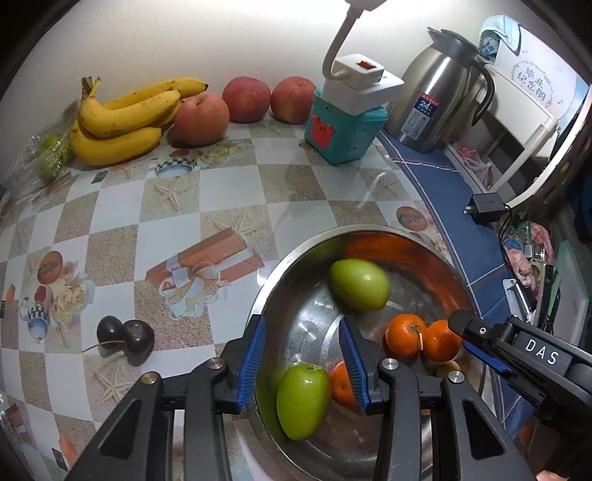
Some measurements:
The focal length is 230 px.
1. Find the distance between the blurred green fruit near <359, 284> and the camera. Reply in plain English.
Relative to the camera, the blurred green fruit near <359, 284> sits at a depth of 6.7 inches.
2. Tell me how far into the scene the steel bowl near <285, 266> sits, measured from the camera. Reply in plain English.
In camera coordinates, the steel bowl near <285, 266> has a depth of 6.3 inches.
3. Length of the straight line joining the blurred green fruit near <359, 284> and the steel thermos near <437, 107>? Reply in plain English.
As the crow flies, the blurred green fruit near <359, 284> to the steel thermos near <437, 107> is 14.4 inches.
4. Is pixel <182, 174> at a shallower depth than the steel thermos near <437, 107>? Reply YES or NO.
YES
5. Give the depth of pixel <178, 380> relative to the camera. Reply in plain English.
Along the camera's viewing axis, pixel <178, 380> is 2.5 inches out.
